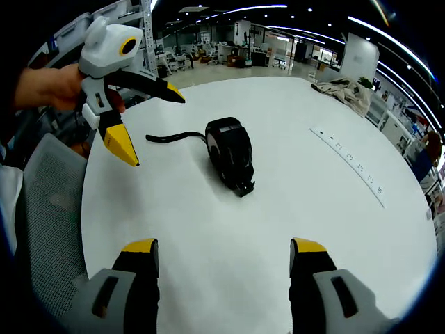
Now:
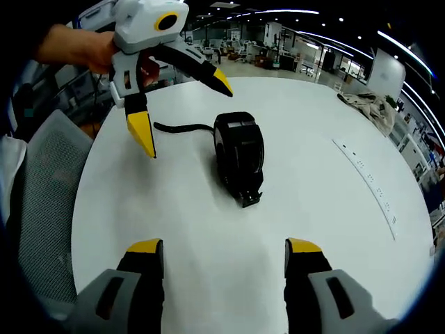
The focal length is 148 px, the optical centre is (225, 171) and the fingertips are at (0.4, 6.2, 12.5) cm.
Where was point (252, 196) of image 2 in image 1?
[247, 186]
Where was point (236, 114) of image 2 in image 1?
[223, 120]
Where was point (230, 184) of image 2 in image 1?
[227, 179]
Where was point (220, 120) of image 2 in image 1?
[211, 126]
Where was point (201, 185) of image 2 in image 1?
[201, 185]
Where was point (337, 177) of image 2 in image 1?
[318, 161]
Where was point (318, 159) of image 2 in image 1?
[299, 148]
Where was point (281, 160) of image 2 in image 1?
[266, 154]
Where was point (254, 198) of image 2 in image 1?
[249, 187]
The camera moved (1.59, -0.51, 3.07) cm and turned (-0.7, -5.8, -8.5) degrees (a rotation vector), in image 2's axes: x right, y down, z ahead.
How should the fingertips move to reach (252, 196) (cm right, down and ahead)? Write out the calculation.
Same point in image 1: (247, 186)
Lens distortion: small
Without the rotation = (247, 186) rotated by (0.7, 5.8, 8.5) degrees = (260, 189)
Parallax in x = 260 - 252 = 8 px, too small to triangulate
Depth ≈ 17.4 cm
Right of the camera = (x - centre x) * depth / focal length = (252 - 225) * 17.4 / 148 = 3.2 cm
Down from the camera = (y - centre y) * depth / focal length = (196 - 171) * 17.4 / 148 = 2.9 cm
From the fingertips = (right, down, depth) - fingertips = (3.2, 2.9, 17.4) - (0.4, 6.2, 12.5) = (2.8, -3.3, 4.9) cm
Between the fingers? no
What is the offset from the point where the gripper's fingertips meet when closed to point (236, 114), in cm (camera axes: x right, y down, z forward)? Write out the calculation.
Same point in image 1: (223, 120)
Lens distortion: small
Without the rotation = (223, 120) rotated by (0.7, 5.8, 8.5) degrees = (246, 119)
Parallax in x = 246 - 236 = 10 px
Pixels from centre = 246 - 225 = 21 px
Depth = (focal length * move right - pixels from centre * move ahead) / parallax = (148 * 1.59 - 21 * 3.07) / 10 = (235.32 - 64.47) / 10 = 170.85 / 10 = 17.1 cm
Right of the camera ≈ 1.3 cm
Down from the camera ≈ -7.0 cm
From the fingertips = (right, down, depth) - fingertips = (1.3, -7.0, 17.1) - (0.4, 6.2, 12.5) = (0.9, -13.2, 4.6) cm
Between the fingers? no
